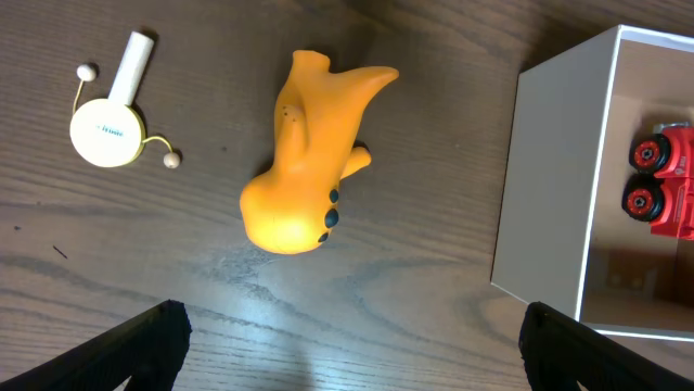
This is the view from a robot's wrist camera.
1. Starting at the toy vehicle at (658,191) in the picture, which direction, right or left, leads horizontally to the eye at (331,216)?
left
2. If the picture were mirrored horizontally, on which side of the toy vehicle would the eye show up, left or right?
right
